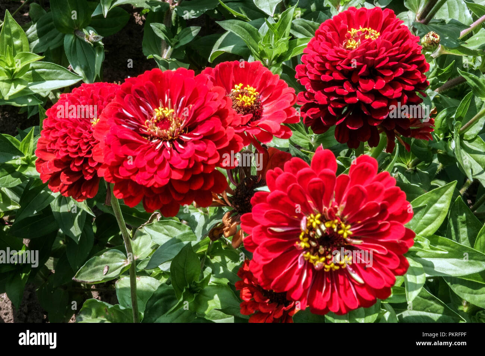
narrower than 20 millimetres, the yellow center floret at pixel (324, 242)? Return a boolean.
false
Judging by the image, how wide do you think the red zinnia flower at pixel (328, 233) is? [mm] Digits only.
88
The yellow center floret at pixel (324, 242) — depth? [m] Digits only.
0.336
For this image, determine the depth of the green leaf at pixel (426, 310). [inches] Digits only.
16.0
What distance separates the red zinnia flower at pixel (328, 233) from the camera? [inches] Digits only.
13.3
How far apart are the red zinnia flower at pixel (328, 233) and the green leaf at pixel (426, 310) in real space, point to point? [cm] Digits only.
11.4
